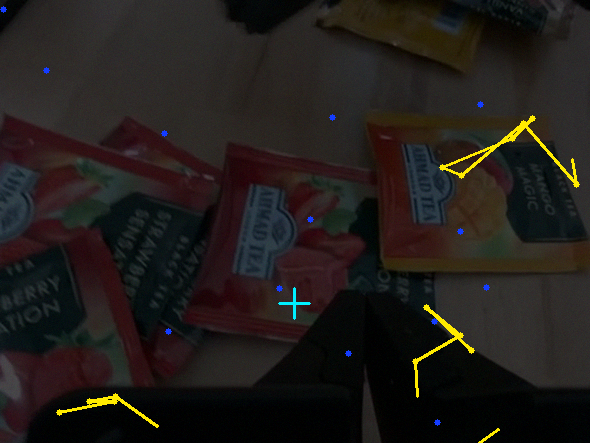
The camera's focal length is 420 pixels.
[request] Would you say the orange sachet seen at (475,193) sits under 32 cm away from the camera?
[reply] Yes.
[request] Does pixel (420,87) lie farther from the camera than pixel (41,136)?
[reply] Yes.
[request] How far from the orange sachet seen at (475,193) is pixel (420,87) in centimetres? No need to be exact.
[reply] 6 cm.
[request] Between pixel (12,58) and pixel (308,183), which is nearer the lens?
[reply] Pixel (308,183).
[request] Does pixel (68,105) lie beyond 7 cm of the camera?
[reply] Yes.
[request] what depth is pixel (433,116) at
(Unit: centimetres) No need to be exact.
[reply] 17 cm.
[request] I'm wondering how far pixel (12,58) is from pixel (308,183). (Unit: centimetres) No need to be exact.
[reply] 14 cm.
